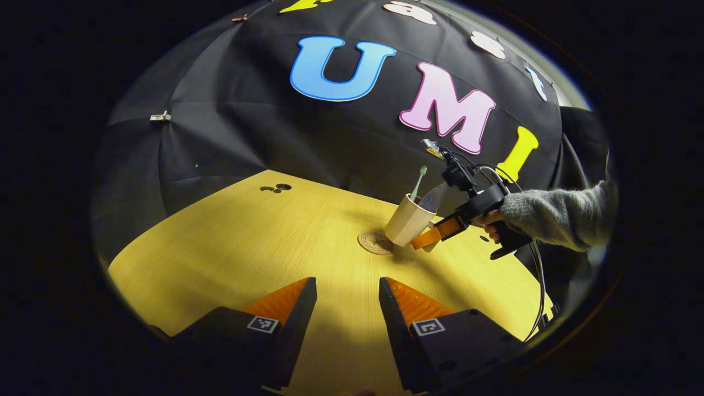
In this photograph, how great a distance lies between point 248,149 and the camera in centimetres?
57.0

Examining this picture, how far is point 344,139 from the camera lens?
1.848 ft

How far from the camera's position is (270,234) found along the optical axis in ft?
1.05

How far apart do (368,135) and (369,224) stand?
1.066 ft

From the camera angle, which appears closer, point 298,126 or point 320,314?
point 320,314

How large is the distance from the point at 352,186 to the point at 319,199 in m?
0.18

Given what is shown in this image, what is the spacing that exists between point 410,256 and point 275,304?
35.4cm

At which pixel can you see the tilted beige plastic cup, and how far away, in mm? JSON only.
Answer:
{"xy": [408, 221], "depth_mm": 333}

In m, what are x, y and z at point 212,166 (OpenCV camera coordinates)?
(-0.548, -0.156, 0.517)

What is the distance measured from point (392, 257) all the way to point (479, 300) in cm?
25.8

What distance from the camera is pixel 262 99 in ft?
1.48

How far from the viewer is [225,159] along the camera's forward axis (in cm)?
54.1

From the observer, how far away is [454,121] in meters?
0.47

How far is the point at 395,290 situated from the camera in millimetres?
121

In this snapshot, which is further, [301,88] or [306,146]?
[306,146]

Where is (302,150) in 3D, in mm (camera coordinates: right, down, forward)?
(-181, -214, 610)

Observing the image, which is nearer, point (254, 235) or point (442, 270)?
point (254, 235)

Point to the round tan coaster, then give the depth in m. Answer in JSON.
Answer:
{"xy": [375, 242], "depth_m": 0.399}

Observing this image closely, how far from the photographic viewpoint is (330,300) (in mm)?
218
